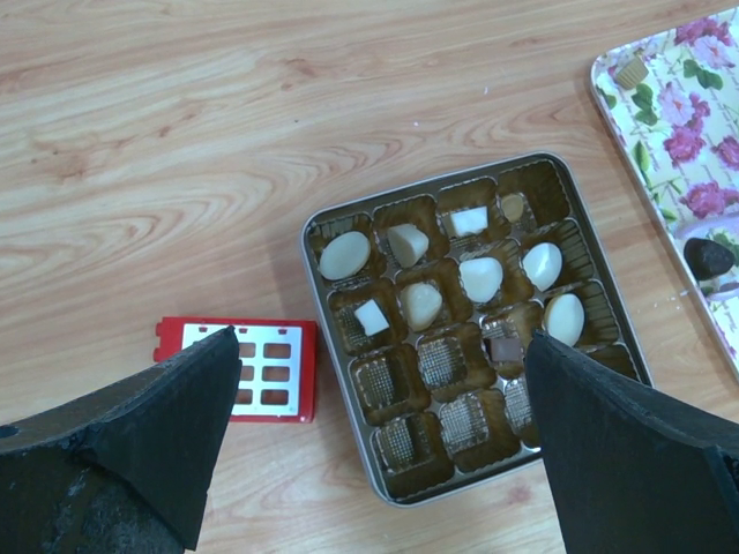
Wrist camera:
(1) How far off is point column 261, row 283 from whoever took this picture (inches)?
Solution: 14
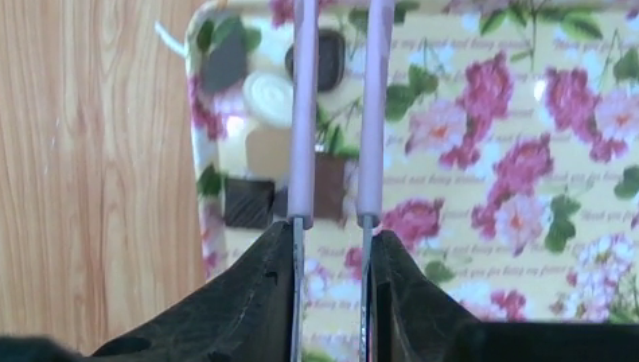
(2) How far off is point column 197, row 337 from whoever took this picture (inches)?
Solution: 3
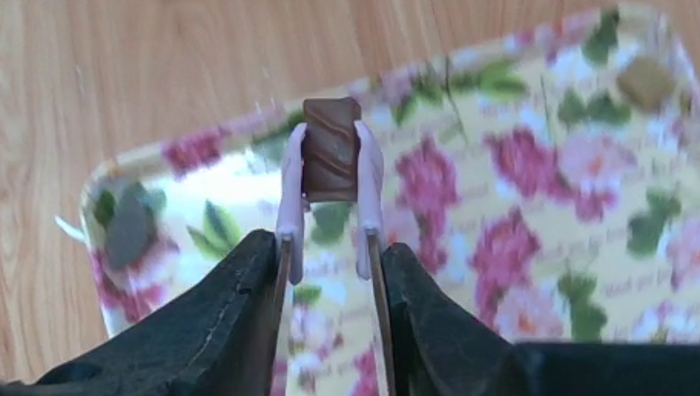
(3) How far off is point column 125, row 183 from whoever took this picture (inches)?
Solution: 12
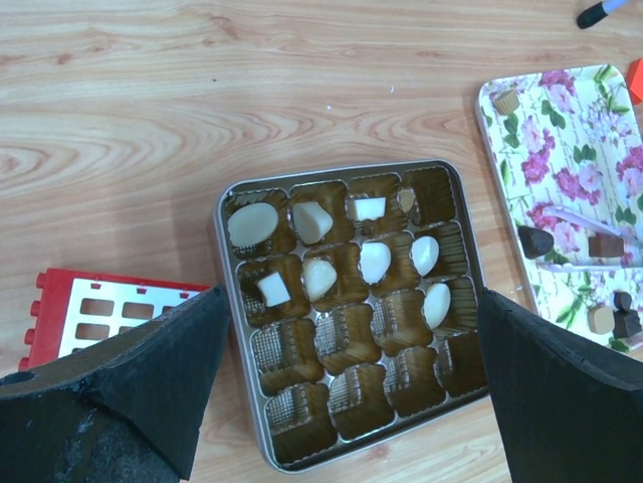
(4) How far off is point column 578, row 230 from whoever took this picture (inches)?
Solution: 17
